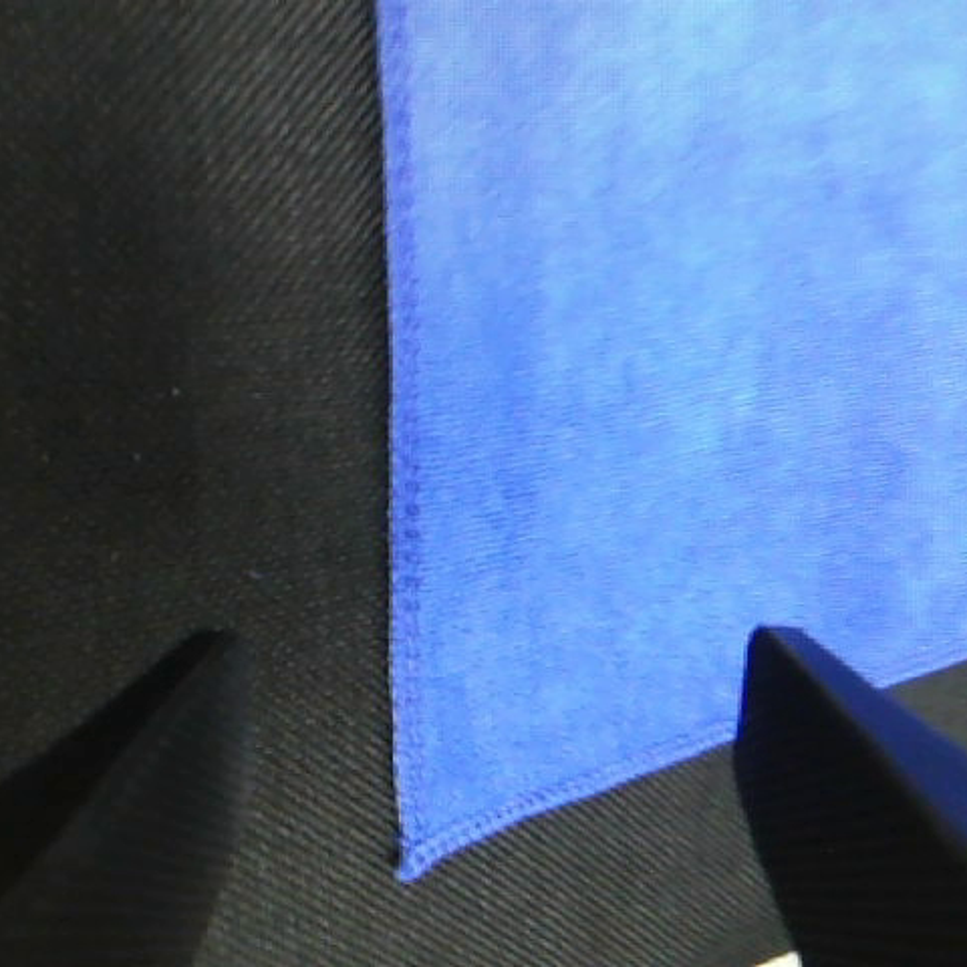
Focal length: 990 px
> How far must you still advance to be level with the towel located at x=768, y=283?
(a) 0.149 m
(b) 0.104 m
b
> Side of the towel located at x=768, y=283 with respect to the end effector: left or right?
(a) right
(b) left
a
